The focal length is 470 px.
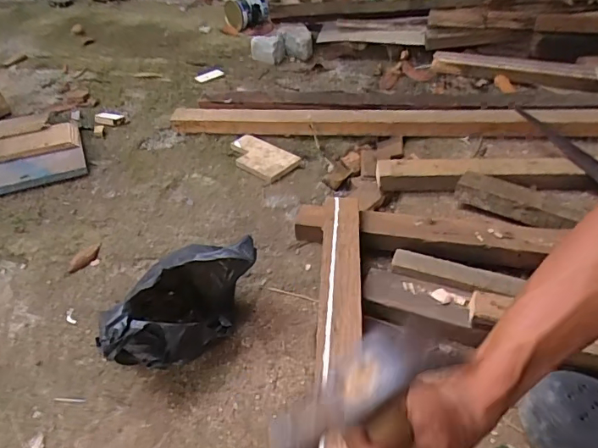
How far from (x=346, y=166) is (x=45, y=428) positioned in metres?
0.757

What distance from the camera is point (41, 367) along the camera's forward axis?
0.648 metres

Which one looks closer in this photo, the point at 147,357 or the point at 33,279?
the point at 147,357

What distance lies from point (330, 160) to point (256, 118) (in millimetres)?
212

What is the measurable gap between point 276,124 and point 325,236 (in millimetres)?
455

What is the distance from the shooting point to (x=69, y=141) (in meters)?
1.036

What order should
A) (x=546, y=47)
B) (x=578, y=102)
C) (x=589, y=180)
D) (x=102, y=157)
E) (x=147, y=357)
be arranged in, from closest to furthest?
(x=147, y=357) → (x=589, y=180) → (x=102, y=157) → (x=578, y=102) → (x=546, y=47)

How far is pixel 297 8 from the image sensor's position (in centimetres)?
148.6

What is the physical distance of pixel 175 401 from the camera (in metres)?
0.620

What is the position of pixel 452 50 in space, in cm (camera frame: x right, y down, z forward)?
(45.0, -51.1, 140.1)

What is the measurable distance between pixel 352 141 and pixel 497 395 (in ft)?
2.697

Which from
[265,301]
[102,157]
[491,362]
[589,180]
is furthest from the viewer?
[102,157]

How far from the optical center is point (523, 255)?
75.0 centimetres

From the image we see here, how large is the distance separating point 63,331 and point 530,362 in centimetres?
61.6

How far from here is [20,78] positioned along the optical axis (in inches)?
53.50

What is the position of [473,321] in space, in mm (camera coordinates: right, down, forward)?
(231, 129, 647)

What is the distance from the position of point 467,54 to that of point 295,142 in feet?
2.070

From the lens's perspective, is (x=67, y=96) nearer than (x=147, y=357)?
No

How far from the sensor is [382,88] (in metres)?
1.380

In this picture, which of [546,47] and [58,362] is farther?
[546,47]

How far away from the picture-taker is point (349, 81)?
1.435 metres

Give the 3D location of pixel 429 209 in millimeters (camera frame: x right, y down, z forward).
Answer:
(254, -29, 938)

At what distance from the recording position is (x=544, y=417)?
53.2 centimetres
